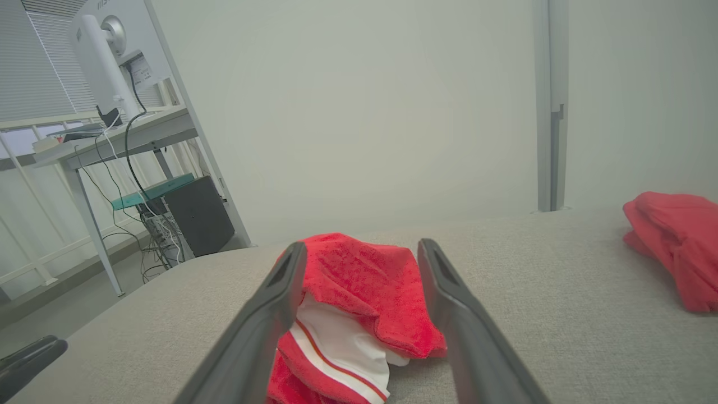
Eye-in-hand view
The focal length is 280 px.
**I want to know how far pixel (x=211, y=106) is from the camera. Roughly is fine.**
34 inches

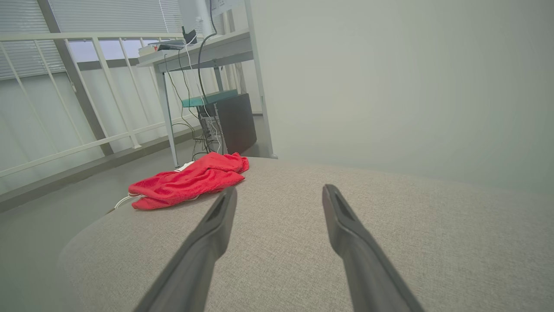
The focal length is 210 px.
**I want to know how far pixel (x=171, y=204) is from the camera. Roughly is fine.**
16 inches

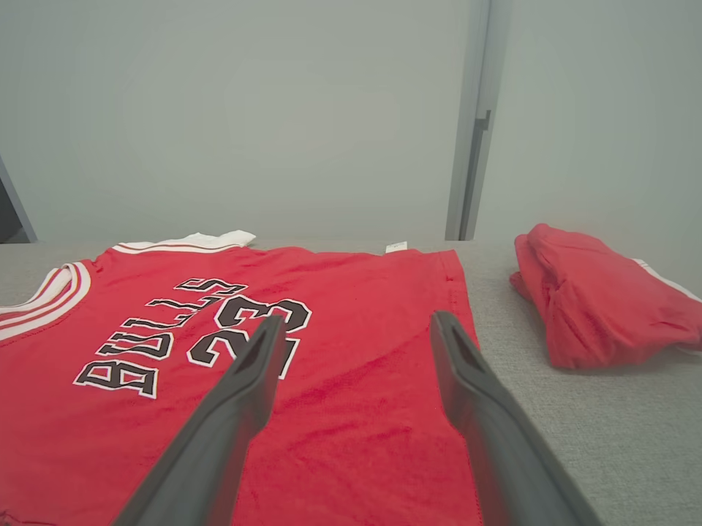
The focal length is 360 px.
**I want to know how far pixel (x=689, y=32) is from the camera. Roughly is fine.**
24 inches

